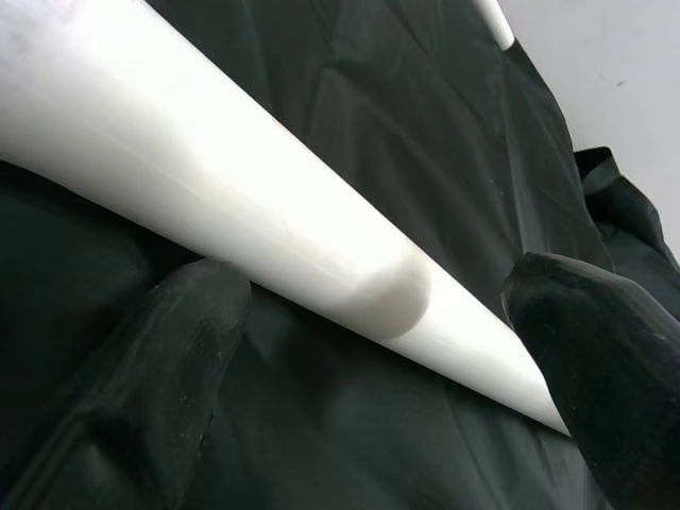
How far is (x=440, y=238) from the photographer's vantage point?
0.179m

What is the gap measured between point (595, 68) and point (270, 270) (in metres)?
0.690

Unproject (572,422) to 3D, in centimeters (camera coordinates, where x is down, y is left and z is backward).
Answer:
(2.9, -3.9, -7.4)

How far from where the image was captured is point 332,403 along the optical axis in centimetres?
12.7

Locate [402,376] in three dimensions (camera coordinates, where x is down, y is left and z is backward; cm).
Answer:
(4.2, -1.9, -14.4)

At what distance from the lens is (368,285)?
11.3cm

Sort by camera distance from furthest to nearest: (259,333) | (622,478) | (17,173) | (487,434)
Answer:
(487,434) → (259,333) → (17,173) → (622,478)

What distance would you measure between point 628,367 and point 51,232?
0.347 feet

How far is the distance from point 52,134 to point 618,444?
0.101 meters

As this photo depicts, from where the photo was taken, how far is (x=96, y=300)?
0.087m

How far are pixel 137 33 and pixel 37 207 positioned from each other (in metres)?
0.043

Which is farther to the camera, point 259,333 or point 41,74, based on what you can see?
point 259,333

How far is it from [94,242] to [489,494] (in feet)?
0.514

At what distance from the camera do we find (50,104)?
67mm

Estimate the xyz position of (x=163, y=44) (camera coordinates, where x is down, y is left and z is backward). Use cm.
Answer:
(-3.6, 3.2, -7.5)

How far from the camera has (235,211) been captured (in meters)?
0.090

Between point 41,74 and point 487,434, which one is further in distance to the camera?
point 487,434

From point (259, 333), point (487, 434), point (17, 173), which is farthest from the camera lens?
point (487, 434)

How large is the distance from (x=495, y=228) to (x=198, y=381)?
0.177 m

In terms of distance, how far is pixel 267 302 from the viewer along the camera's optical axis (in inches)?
4.86

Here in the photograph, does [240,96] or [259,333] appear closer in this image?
[240,96]

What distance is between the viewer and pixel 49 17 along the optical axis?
6.2 centimetres

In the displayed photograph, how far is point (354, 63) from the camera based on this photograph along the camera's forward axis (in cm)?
17.4
